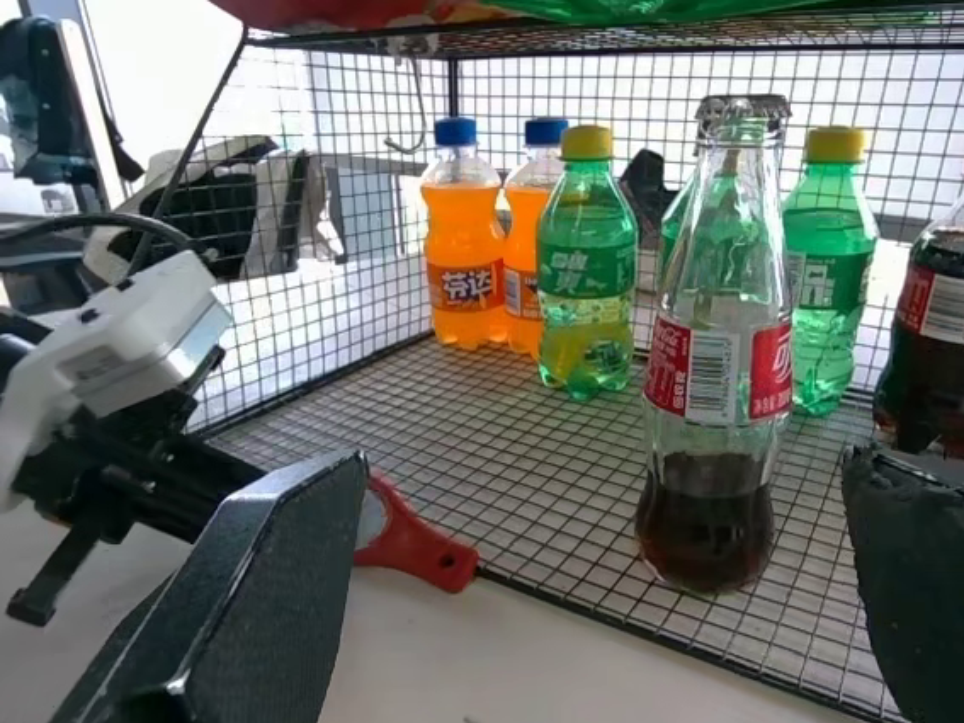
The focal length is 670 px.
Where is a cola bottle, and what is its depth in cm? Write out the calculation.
Pixel: (720, 378)
Opposite edges: (692, 591), (754, 113)
Size in pixels = √((754 − 692)² + (591 − 113)²) = 482 px
Actual size ≈ 17.3 cm
Distance = focal length × actual size ÷ size in pixels = 670 × 17.3 ÷ 482 = 24.0 cm
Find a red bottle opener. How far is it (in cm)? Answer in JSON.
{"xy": [395, 540], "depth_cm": 27.4}
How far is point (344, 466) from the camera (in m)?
0.096
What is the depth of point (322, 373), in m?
0.451
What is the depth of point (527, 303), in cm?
46.6
